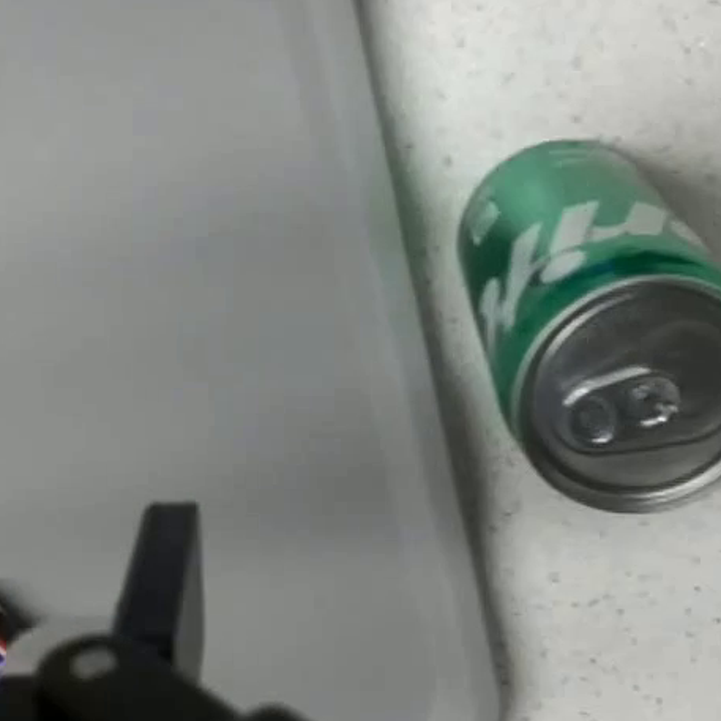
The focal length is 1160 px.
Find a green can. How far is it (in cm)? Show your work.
Location: (598, 314)
Opposite edges: (504, 418), (702, 242)
Size in pixels = sqrt((702 - 504)^2 + (418 - 242)^2) = 265 px
Real size ≈ 5.2 cm
Depth = focal length * real size / size in pixels = 1160 * 5.2 / 265 = 22.8 cm
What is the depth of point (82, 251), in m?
0.326
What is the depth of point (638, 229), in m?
0.237
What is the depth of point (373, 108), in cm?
29.7
